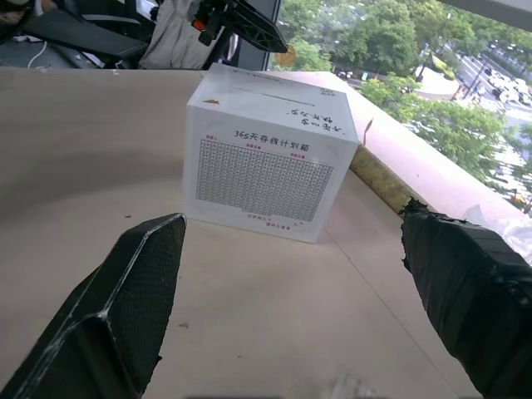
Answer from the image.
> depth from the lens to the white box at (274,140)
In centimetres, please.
29.9 centimetres
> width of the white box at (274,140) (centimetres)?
15.1 centimetres
